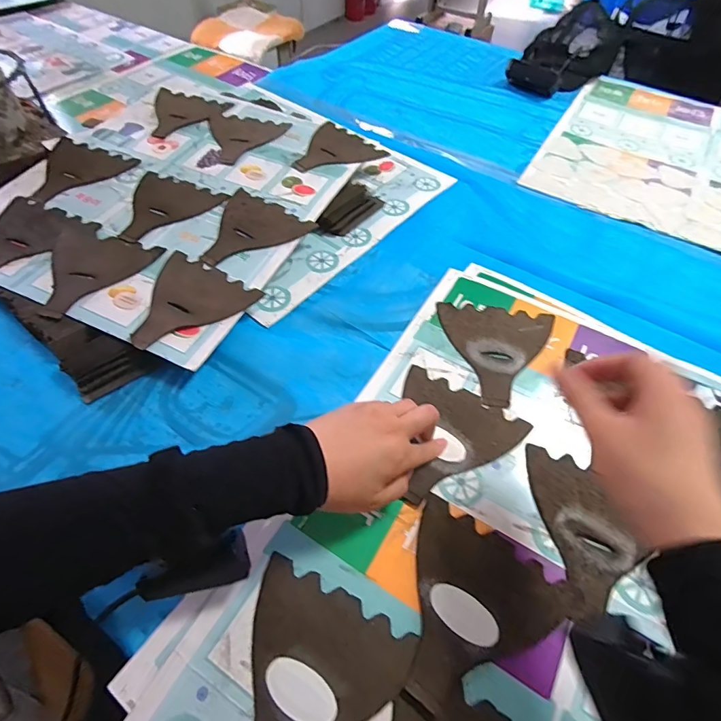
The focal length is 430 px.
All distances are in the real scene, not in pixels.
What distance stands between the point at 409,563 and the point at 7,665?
648 mm

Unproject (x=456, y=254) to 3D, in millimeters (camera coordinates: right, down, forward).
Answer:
(121, -134, 548)

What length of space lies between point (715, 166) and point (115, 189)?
0.888m

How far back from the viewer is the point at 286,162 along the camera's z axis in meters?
0.603

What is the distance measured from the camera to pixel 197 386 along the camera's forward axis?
0.425 metres

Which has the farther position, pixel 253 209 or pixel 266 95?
pixel 266 95

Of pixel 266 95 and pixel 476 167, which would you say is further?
pixel 266 95

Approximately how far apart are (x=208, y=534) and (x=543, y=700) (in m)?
0.249

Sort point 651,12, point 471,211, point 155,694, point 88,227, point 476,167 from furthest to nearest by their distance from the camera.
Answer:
point 651,12 > point 476,167 > point 471,211 > point 88,227 > point 155,694

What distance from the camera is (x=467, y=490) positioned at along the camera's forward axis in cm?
37.4

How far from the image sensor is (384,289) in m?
0.510

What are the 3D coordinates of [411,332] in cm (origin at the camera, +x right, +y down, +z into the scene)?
(5.6, -3.1, 47.6)

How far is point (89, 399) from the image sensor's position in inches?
15.99

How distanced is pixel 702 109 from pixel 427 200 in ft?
1.949

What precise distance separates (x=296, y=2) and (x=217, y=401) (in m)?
2.098

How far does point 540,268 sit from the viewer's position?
553 millimetres

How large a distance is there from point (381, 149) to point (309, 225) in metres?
0.212

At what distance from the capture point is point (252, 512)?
0.279m

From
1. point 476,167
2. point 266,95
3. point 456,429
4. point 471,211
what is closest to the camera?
point 456,429

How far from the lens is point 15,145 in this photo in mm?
580

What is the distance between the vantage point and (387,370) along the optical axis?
0.447m

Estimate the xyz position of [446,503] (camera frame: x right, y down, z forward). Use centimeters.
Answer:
(7.2, 12.0, 36.6)

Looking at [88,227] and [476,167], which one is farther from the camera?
[476,167]
